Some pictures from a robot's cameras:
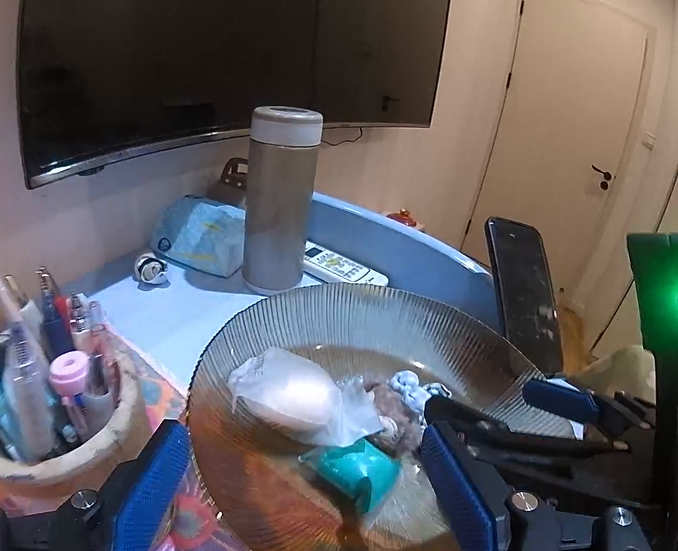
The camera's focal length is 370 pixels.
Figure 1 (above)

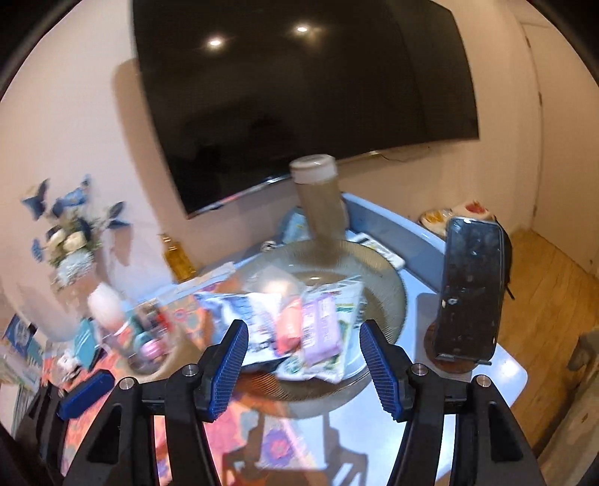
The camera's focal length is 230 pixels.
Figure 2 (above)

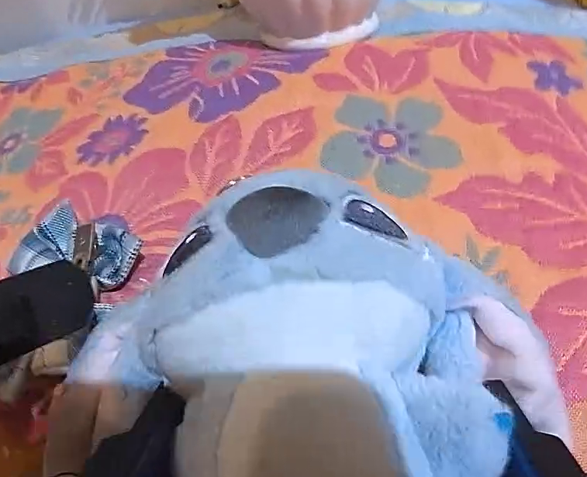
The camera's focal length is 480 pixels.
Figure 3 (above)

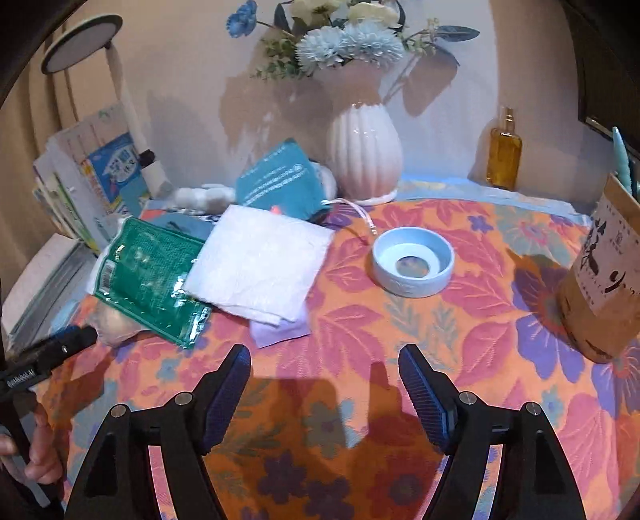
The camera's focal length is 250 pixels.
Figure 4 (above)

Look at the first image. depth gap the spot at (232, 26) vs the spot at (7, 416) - 22.3 cm
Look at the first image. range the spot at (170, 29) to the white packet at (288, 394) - 34.1 cm
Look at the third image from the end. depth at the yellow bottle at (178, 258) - 49.2 cm
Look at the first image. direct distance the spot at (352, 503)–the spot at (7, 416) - 21.7 cm
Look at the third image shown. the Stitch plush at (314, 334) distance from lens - 8.6 cm
